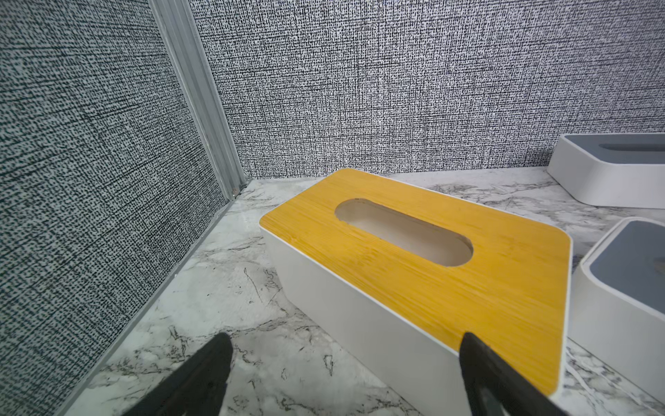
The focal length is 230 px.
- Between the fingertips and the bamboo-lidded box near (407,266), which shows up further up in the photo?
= the bamboo-lidded box near (407,266)
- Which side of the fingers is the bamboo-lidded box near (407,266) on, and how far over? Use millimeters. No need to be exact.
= right: 43
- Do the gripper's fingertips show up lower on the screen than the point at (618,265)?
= yes
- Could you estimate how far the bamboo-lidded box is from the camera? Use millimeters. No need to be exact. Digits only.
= 147
